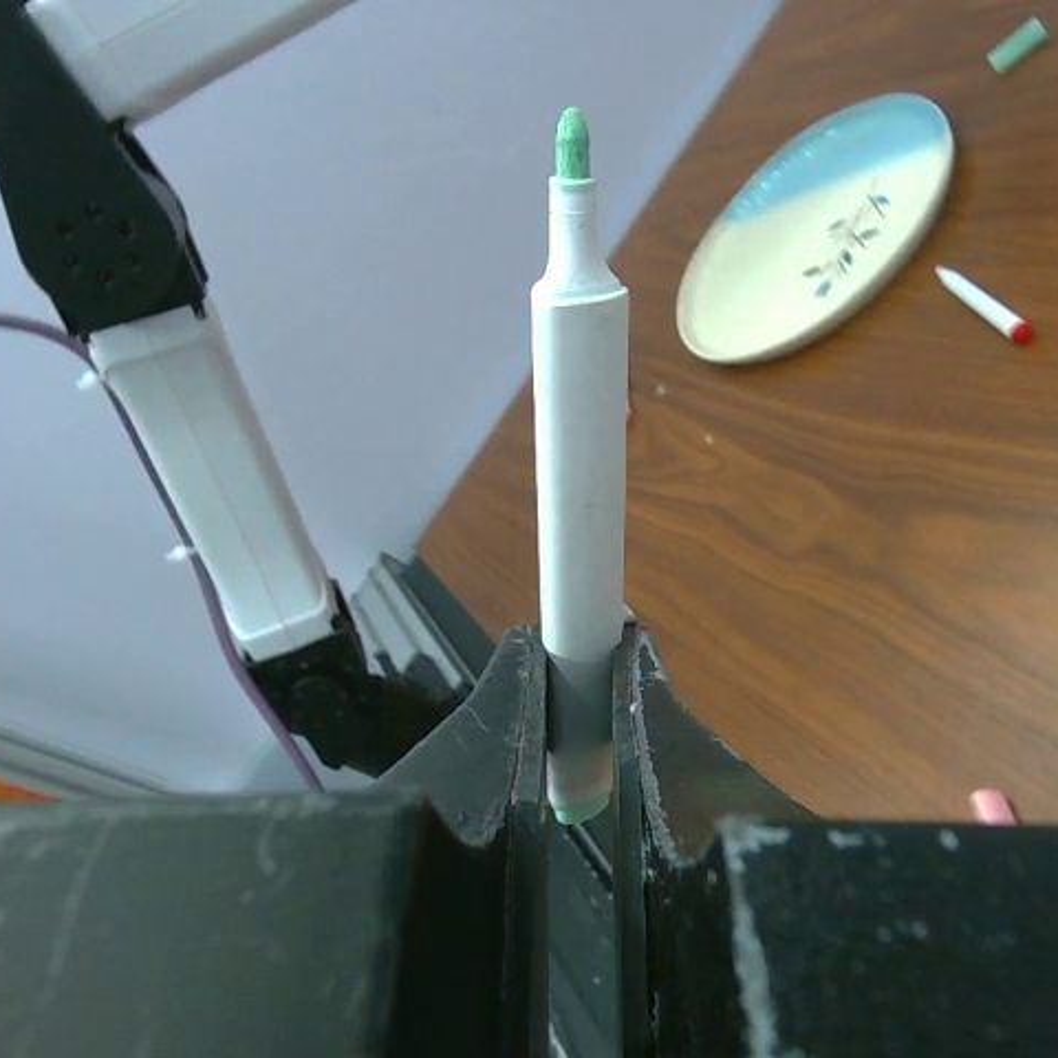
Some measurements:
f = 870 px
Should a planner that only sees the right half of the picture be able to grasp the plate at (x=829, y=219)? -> yes
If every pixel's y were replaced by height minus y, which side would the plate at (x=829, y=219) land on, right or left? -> right
